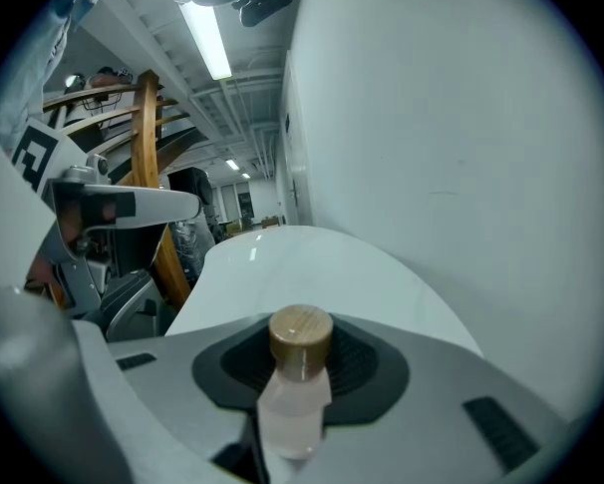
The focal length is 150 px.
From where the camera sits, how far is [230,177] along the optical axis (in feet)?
8.81

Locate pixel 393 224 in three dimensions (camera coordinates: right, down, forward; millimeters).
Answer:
(215, -42, 322)

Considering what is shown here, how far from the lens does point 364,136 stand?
0.34 metres

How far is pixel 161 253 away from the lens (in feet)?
2.28

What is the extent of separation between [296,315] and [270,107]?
2.02 meters

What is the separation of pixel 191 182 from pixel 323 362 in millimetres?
2054

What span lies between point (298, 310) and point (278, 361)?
35 mm

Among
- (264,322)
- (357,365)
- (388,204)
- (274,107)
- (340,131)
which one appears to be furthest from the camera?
(274,107)

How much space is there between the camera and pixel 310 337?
0.07m

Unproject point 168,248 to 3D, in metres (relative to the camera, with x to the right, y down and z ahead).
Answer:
(-0.801, 0.042, 0.733)

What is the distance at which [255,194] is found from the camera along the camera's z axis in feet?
9.44

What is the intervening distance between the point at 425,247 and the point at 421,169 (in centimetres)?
14.9

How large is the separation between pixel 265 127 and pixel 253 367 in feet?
7.43

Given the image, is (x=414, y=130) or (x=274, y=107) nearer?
(x=414, y=130)

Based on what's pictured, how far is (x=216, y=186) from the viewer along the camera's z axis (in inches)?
106.56

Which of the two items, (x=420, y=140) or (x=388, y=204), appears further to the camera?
(x=388, y=204)

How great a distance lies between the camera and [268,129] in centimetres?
168.2

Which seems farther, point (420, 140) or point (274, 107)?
point (274, 107)

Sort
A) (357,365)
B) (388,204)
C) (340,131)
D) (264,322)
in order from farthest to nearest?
(340,131) > (388,204) > (264,322) > (357,365)

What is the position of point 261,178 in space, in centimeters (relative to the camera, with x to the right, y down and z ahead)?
(-80.5, -127.4, 281.7)

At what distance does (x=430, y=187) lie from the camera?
0.21m

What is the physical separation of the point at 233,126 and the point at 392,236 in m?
2.14

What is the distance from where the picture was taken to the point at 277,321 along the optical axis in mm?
83
